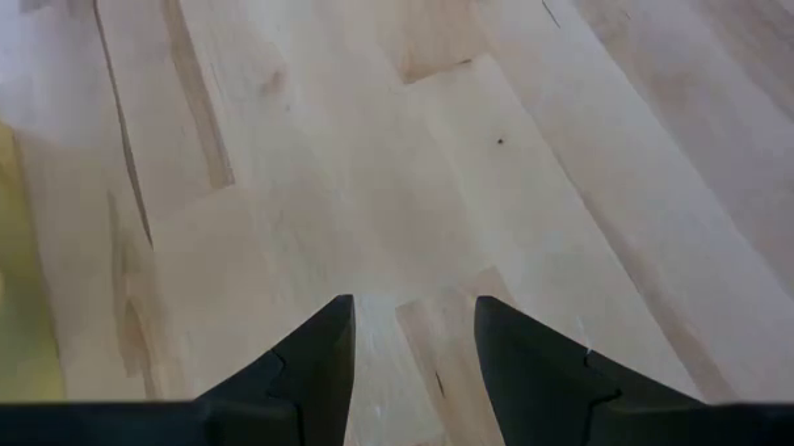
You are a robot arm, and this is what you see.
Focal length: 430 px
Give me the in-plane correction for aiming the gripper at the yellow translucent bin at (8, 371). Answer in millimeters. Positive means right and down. -143, 41
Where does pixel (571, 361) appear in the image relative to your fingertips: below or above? below
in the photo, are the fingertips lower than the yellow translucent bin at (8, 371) no
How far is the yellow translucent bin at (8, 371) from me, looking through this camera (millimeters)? 151
